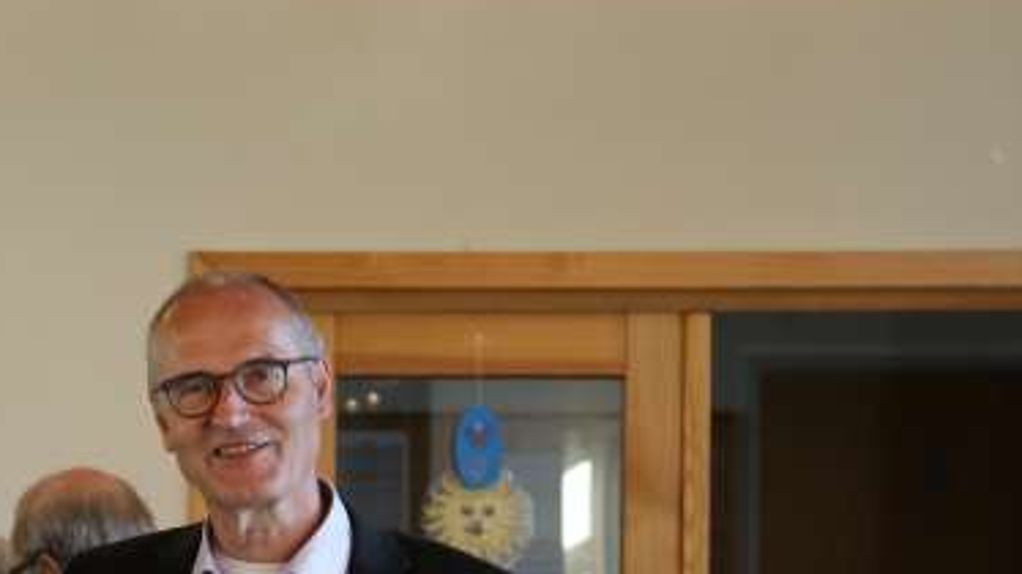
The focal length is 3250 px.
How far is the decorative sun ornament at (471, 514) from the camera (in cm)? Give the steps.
Edges: (422, 520), (534, 520)
Actual size ≈ 22.5 cm
Size in the image = 534 − 422 = 112 px
Depth = focal length × actual size ÷ size in the image = 3250 × 22.5 ÷ 112 = 652.9 cm
